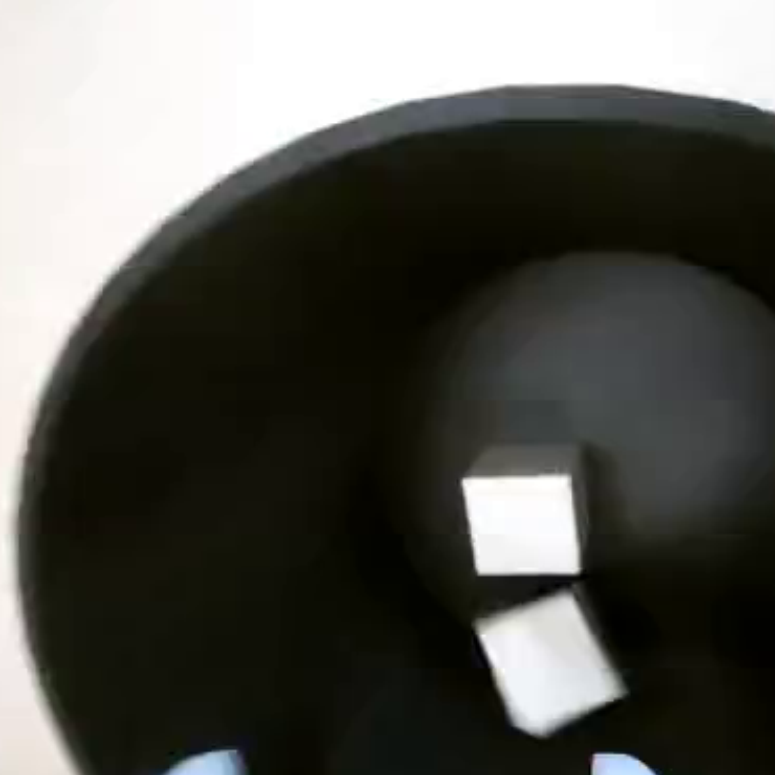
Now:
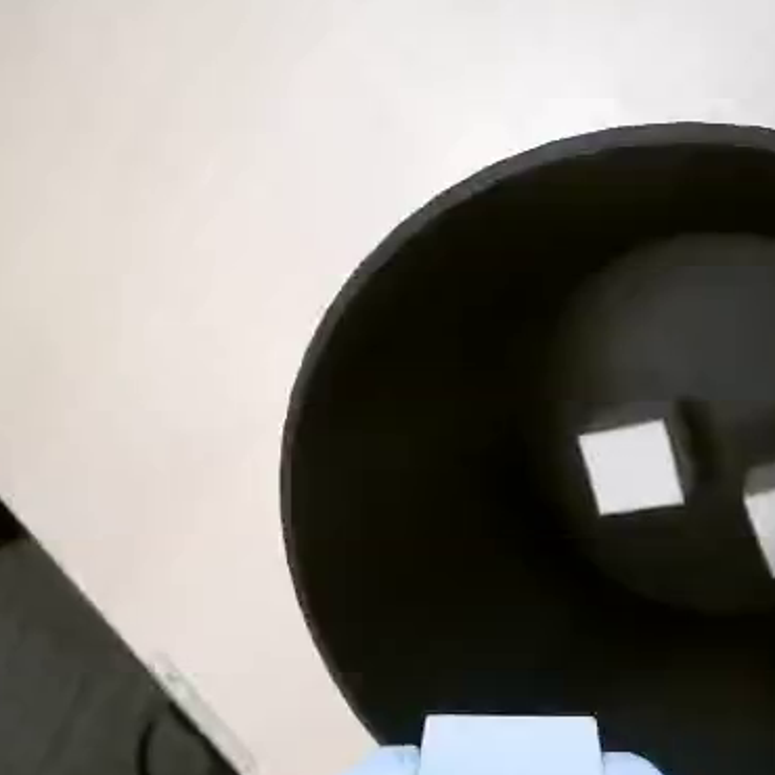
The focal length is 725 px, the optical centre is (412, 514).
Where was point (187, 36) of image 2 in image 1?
out of view
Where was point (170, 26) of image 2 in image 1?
out of view
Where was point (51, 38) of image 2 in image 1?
out of view
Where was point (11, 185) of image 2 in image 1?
out of view
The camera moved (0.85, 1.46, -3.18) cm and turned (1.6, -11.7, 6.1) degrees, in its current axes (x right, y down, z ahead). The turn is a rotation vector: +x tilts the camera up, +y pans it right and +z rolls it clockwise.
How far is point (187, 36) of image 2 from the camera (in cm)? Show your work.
Match in image 1: out of view, so can't triangulate
Depth by eye ≈ 22.9 cm
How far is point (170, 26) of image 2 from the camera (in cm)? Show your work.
Match in image 1: out of view, so can't triangulate
Depth by eye ≈ 23.0 cm
